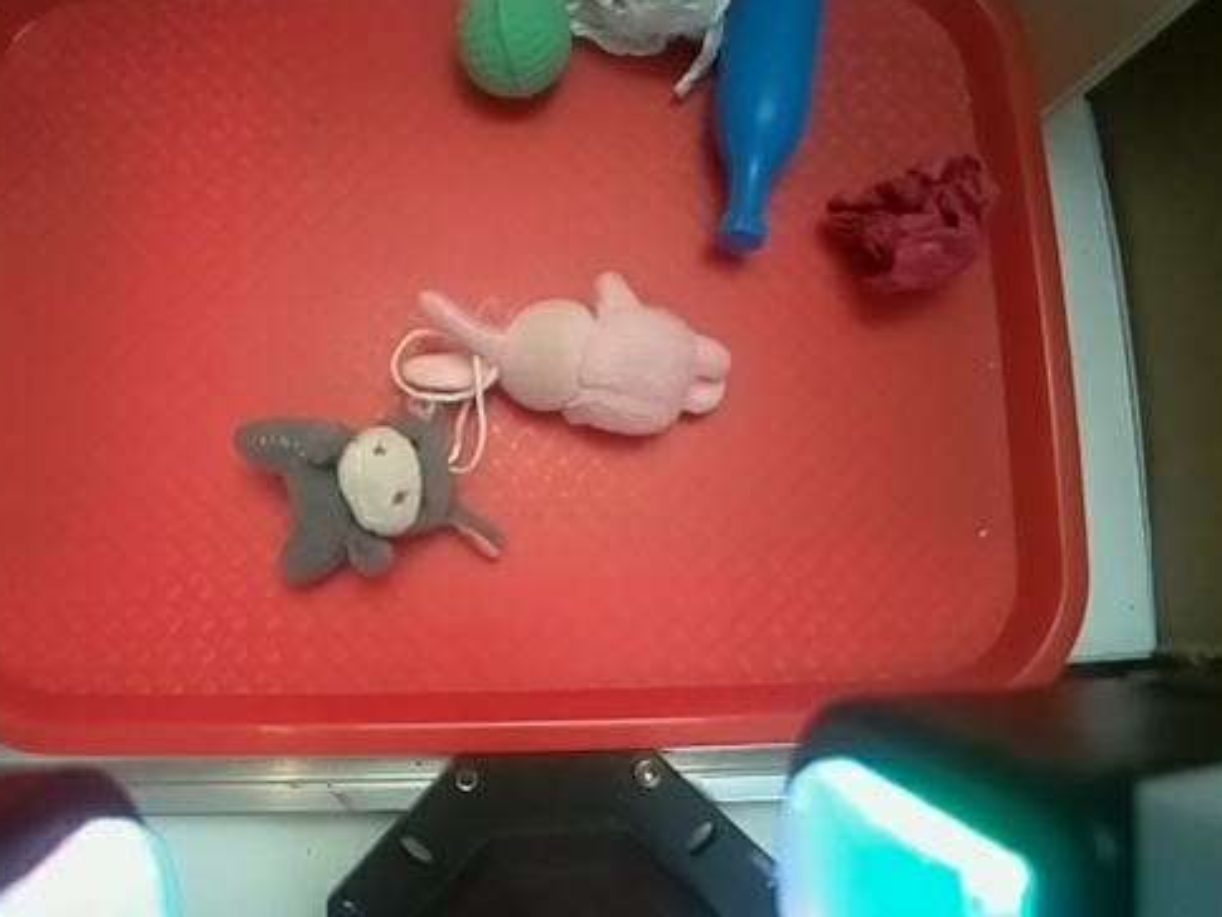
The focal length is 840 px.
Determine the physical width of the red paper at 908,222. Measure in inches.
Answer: About 2.0 in.
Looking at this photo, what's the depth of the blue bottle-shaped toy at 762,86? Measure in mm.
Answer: About 281 mm.
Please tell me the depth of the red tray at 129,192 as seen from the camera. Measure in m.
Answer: About 0.296 m.
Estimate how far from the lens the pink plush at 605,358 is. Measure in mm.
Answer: About 261 mm.
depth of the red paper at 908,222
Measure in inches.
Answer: About 10.5 in.
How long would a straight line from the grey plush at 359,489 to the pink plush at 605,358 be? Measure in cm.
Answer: About 8.9 cm.
